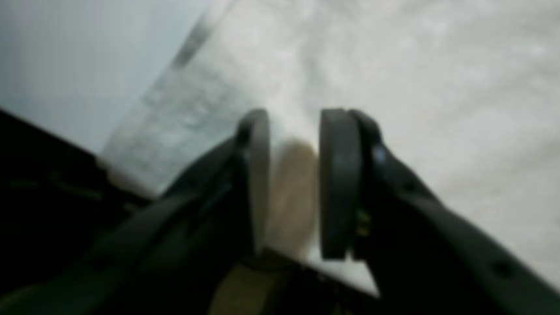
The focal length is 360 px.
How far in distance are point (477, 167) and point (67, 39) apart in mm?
156

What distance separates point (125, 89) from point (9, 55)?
3.6cm

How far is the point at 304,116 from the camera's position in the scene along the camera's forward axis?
12.8cm

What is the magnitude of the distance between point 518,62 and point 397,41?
0.05m

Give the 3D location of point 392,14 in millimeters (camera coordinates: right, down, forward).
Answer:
(42, -53, 129)

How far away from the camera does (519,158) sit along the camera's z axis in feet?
0.47

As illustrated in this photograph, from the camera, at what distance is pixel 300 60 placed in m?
0.13

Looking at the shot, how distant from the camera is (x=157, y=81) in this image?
0.12 meters

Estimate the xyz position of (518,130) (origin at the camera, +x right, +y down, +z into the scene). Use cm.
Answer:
(9.9, -1.1, 14.1)

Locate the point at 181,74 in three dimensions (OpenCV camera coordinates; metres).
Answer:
(-0.033, -0.028, 0.122)

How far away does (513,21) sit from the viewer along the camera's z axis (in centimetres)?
13.6

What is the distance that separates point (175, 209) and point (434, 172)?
0.10 metres

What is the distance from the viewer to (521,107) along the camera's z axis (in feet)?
0.46

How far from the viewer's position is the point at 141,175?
0.12m

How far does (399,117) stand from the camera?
133 mm

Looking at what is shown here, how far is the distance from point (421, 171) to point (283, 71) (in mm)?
65

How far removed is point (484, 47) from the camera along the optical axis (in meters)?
0.14
